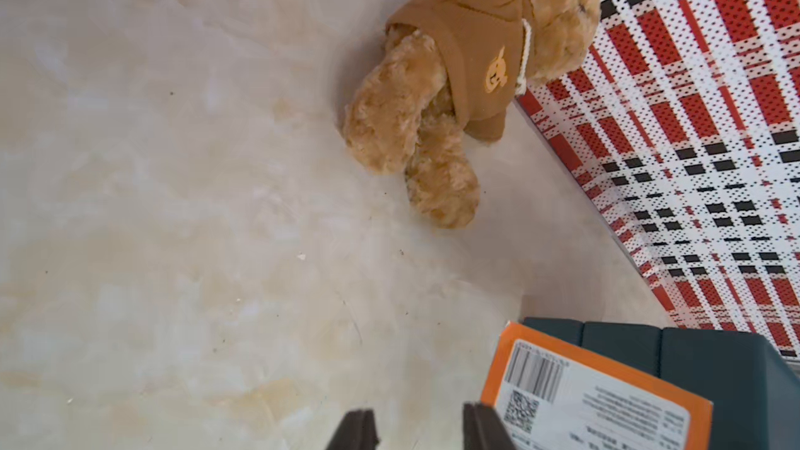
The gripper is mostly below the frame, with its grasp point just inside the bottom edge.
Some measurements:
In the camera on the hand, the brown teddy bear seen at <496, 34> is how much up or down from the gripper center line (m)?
up by 0.034 meters
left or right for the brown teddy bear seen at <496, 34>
right
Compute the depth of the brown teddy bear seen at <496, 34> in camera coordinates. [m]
0.368 meters
